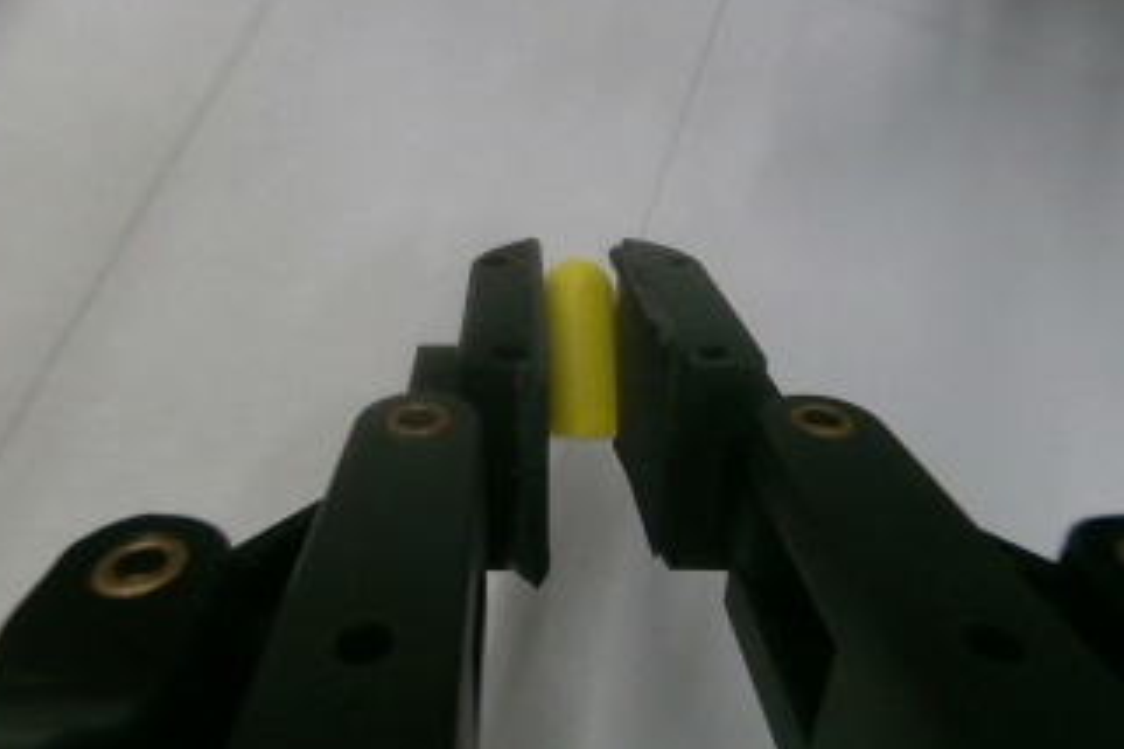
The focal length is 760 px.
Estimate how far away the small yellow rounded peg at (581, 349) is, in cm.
10.6
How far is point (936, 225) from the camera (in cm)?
15.7
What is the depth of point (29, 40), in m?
0.16
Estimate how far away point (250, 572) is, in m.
0.07
